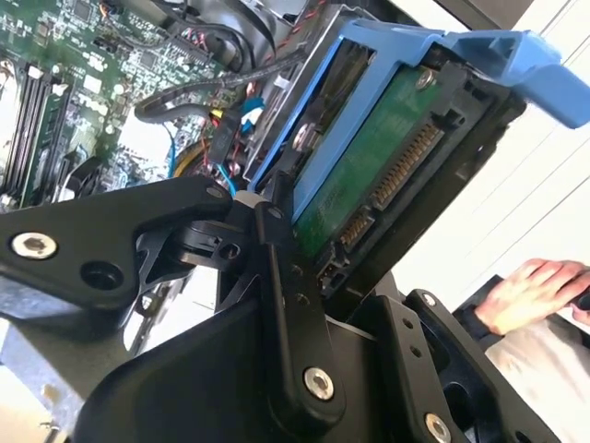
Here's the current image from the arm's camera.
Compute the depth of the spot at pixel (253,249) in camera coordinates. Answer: 103 millimetres
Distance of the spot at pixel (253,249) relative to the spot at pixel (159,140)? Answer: 287 millimetres
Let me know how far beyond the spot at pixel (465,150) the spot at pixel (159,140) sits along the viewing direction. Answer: 263 millimetres
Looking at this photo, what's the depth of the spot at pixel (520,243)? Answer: 442 millimetres
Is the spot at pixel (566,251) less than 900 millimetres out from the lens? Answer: yes
